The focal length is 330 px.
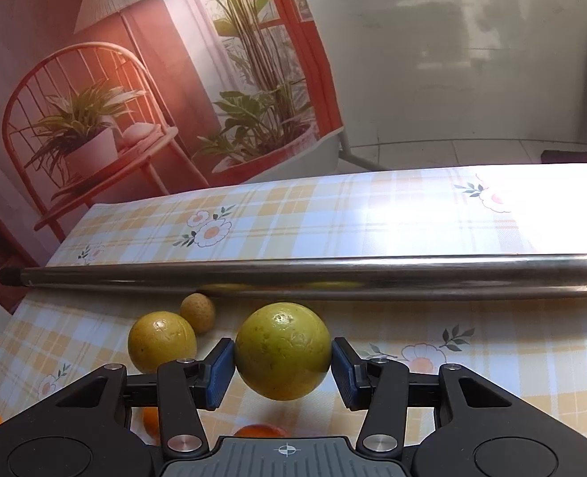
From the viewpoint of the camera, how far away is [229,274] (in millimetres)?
229

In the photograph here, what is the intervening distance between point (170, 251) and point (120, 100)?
0.58 metres

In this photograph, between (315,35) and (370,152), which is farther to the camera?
(370,152)

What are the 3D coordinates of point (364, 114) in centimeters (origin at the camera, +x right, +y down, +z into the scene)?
(27.2, -47.5, 118.8)

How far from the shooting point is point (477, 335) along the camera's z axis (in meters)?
0.17

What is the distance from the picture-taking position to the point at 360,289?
196mm

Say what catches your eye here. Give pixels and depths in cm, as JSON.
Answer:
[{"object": "yellow-green fruit", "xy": [283, 351], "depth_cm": 12.1}, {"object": "long metal pole", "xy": [343, 273], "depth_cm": 19.9}]

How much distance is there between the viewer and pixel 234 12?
2.326ft

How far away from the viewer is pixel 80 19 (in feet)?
1.70

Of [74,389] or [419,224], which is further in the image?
[419,224]

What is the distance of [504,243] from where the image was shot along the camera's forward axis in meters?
0.20

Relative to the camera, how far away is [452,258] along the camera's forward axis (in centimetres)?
17.7

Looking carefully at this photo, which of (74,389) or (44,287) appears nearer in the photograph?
(74,389)

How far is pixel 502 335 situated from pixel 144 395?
183 millimetres

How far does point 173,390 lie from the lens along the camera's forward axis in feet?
0.25

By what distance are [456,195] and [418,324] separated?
0.433 ft

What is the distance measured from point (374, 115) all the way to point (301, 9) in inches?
20.61

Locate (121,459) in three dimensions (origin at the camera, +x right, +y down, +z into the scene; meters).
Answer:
(-0.031, 0.039, 0.044)
